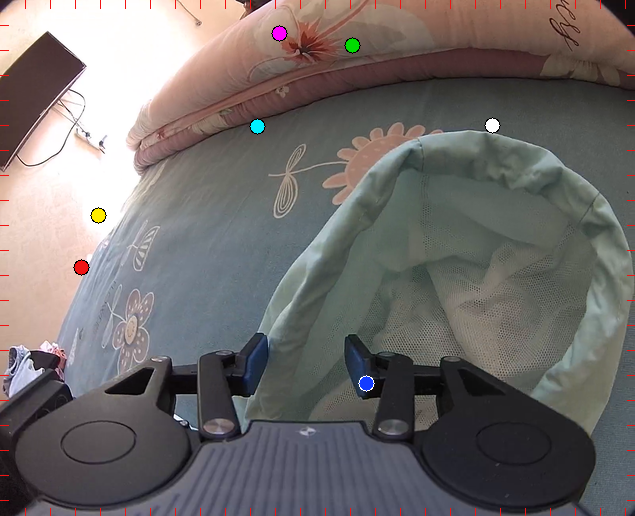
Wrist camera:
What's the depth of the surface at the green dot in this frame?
about 29.2 cm
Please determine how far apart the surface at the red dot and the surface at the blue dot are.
about 175.1 cm
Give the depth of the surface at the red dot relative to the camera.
about 129.1 cm
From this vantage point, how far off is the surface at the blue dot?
about 8.8 cm
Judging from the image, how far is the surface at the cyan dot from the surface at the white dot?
about 44.5 cm
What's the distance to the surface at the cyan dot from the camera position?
about 54.1 cm
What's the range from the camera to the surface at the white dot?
about 23.8 cm
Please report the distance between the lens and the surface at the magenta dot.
about 31.7 cm
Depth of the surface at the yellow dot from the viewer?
about 132.9 cm
